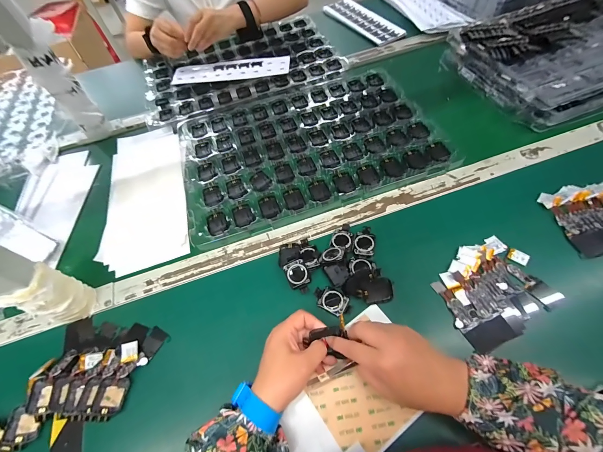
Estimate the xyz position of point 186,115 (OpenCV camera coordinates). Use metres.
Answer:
(-0.263, -0.253, 0.643)

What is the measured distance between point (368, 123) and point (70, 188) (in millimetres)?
632

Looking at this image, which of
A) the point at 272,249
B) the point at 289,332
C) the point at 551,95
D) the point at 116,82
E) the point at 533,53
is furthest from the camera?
the point at 116,82

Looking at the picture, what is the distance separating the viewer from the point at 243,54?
0.772 m

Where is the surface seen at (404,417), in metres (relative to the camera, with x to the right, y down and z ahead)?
(0.118, 0.219, 0.320)

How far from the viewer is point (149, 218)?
52.2 cm

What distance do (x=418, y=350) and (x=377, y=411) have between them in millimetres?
95

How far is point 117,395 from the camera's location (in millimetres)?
355

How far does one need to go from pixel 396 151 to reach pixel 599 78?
0.394 metres

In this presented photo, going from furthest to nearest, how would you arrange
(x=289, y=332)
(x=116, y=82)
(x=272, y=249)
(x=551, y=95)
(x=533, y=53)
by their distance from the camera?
1. (x=116, y=82)
2. (x=533, y=53)
3. (x=551, y=95)
4. (x=272, y=249)
5. (x=289, y=332)

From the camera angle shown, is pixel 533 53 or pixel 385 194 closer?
pixel 385 194

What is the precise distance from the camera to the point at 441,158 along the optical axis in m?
0.499

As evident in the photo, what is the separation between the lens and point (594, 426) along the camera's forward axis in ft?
0.831

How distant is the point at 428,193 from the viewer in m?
0.481

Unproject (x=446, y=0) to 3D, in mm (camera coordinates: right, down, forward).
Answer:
(428, -666, 827)

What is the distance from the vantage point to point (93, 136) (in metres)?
0.641

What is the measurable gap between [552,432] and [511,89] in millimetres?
582

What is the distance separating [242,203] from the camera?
495mm

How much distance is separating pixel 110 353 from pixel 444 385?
0.413 meters

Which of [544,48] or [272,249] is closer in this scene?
[272,249]

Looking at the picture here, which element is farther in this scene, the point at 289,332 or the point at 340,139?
the point at 340,139

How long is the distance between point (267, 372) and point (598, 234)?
0.494m

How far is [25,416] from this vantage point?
341mm
